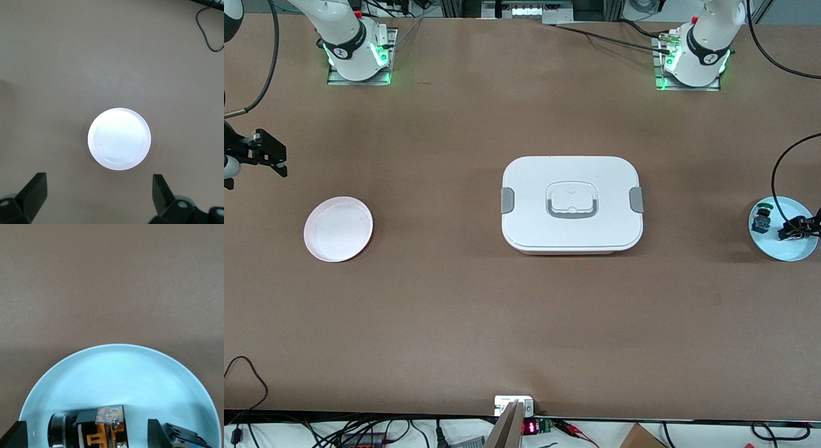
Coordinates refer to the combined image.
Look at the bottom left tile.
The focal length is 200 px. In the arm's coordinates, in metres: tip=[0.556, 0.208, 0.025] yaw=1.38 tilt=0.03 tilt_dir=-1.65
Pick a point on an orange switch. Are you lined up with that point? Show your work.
Orange switch: pixel (90, 431)
Spot straight below the gripper: (89, 420)
Gap right in the image ≈ 0.001 m
Gap up in the image ≈ -0.008 m
Image right, in the arm's axes = (cos(yaw), sin(yaw)) = (cos(1.38), sin(1.38)) = (0.190, 0.982)
Image up, in the arm's axes = (-sin(yaw), cos(yaw)) = (-0.982, 0.190)
Move = gap right × image right + gap up × image up = 0.001 × (0.190, 0.982) + (-0.008) × (-0.982, 0.190) = (0.008, -0.001) m
New position = tip + move = (0.556, 0.208) + (0.008, -0.001) = (0.564, 0.207) m
Length of the move = √(0.008² + (-0.001)²) = 0.008 m
Lined up (within 0.02 m)? 0.008 < 0.02, so yes
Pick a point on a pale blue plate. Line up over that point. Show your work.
Pale blue plate: pixel (121, 377)
Spot straight below the gripper: (89, 420)
Gap right in the image ≈ 0.029 m
Gap up in the image ≈ 0.029 m
Image right, in the arm's axes = (cos(yaw), sin(yaw)) = (cos(1.38), sin(1.38)) = (0.190, 0.982)
Image up, in the arm's axes = (-sin(yaw), cos(yaw)) = (-0.982, 0.190)
Move = gap right × image right + gap up × image up = 0.029 × (0.190, 0.982) + 0.029 × (-0.982, 0.190) = (-0.023, 0.034) m
New position = tip + move = (0.556, 0.208) + (-0.023, 0.034) = (0.533, 0.242) m
Length of the move = √((-0.023)² + 0.034²) = 0.041 m
Lined up to begin with (within 0.02 m)? 0.041 ≥ 0.02, so no
